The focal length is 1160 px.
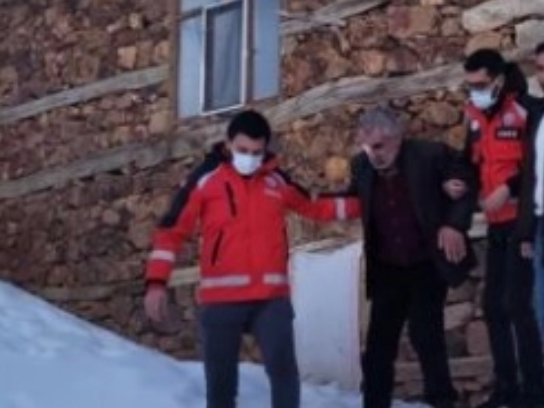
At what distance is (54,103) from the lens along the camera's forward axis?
10107 millimetres

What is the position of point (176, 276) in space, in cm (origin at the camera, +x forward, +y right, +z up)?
(865, -68, -53)

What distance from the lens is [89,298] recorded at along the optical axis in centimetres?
933

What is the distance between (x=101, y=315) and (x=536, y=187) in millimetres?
5233

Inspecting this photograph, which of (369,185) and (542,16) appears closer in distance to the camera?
(369,185)

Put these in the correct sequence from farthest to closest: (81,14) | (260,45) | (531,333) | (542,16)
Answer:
(81,14)
(260,45)
(542,16)
(531,333)

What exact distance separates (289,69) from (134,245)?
2012 mm

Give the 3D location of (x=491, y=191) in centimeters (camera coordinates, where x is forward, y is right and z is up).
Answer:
(499, 95, 6)

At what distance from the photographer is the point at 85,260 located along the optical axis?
31.1 ft

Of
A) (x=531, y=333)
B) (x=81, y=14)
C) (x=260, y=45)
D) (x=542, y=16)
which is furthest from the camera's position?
(x=81, y=14)

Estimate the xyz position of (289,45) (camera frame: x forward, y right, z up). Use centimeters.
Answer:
(792, 13, 107)

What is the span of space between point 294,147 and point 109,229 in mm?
2182

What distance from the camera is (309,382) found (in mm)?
7346

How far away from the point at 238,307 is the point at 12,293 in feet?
9.67

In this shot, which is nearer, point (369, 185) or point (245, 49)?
point (369, 185)

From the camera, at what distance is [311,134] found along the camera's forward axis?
7.58 meters

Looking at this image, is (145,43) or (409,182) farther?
(145,43)

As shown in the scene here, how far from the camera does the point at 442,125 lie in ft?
22.1

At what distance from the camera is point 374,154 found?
5.25m

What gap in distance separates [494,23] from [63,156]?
4516 mm

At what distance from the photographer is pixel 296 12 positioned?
7917mm

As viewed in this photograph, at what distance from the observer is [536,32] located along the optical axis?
6.39 meters

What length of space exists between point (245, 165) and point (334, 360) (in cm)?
269
